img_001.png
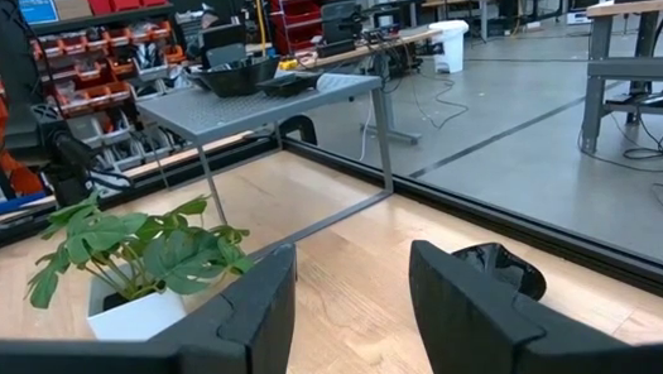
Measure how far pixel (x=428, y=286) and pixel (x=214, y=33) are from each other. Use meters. About 2.299 m.
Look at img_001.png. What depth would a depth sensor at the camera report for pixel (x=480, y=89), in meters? About 4.189 m.
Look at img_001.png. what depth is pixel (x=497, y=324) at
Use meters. About 0.065 m.
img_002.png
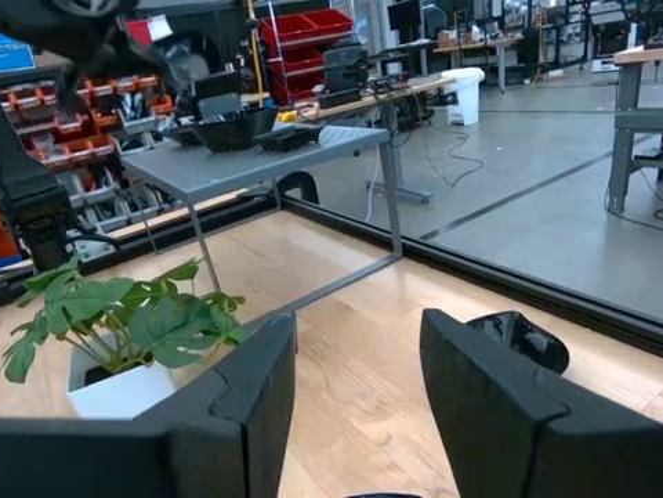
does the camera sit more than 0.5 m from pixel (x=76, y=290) No.
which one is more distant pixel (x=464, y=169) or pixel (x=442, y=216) Pixel (x=464, y=169).
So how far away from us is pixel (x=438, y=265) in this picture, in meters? About 0.509 m.
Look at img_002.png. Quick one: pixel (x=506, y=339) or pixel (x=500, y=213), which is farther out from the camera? Pixel (x=500, y=213).
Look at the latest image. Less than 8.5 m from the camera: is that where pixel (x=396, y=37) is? Yes.
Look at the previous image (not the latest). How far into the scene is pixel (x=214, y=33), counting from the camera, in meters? About 2.132 m.
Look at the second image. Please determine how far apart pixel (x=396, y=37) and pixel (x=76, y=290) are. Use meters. About 5.672 m.
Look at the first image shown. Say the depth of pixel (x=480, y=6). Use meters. About 5.688 m.
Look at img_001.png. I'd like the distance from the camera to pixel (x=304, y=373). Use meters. About 0.300 m.
